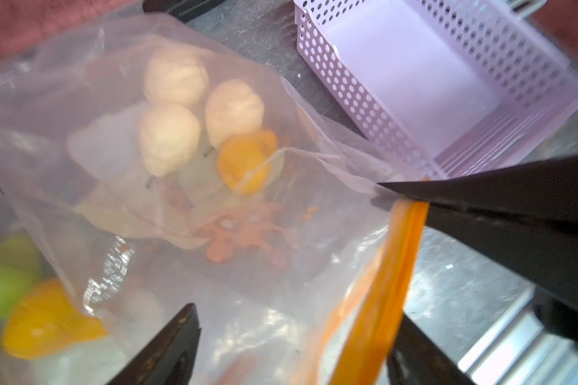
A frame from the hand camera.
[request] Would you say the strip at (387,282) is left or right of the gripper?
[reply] Right for the strip at (387,282).
